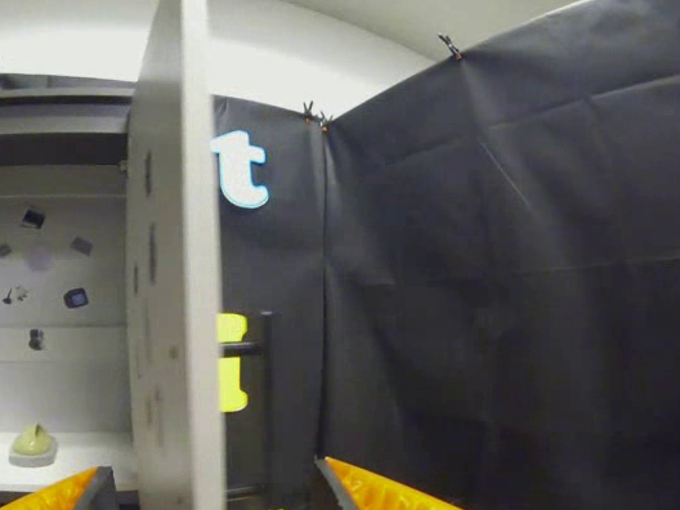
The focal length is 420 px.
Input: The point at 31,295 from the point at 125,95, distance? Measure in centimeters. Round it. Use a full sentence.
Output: The Euclidean distance from the point at 31,295 to the point at 125,95 measures 46 cm.
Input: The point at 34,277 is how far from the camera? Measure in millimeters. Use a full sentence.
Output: Seen from the camera, the point at 34,277 lies at a depth of 640 mm.
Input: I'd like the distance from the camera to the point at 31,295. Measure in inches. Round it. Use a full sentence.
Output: The range from the camera to the point at 31,295 is 25 in.
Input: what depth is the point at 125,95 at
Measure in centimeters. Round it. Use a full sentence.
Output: The depth of the point at 125,95 is 52 cm.
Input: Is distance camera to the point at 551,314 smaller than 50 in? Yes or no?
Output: Yes
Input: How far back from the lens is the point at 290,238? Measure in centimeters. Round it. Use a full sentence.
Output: The estimated depth of the point at 290,238 from the camera is 129 cm.
